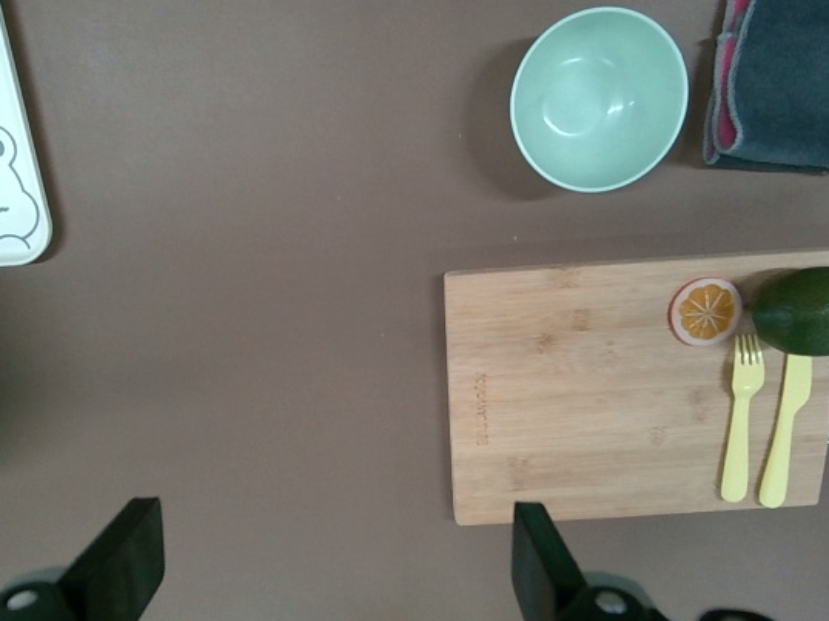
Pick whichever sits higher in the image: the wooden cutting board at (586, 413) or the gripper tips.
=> In the image, the wooden cutting board at (586, 413) appears higher than the gripper tips.
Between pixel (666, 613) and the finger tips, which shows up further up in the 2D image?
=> The finger tips are further up in the 2D image.
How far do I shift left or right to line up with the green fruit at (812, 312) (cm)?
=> Just about 32.4 cm right.
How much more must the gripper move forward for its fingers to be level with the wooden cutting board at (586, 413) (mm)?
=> About 341 mm.
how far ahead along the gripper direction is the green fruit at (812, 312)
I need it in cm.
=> Approximately 26.4 cm.
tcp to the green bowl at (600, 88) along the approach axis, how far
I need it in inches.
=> It's 11.7 in.
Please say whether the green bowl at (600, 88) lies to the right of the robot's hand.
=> Yes
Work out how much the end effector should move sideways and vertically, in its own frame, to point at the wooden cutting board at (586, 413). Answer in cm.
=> Move 19.0 cm right and 7.8 cm down.
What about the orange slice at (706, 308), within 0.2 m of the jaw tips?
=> No
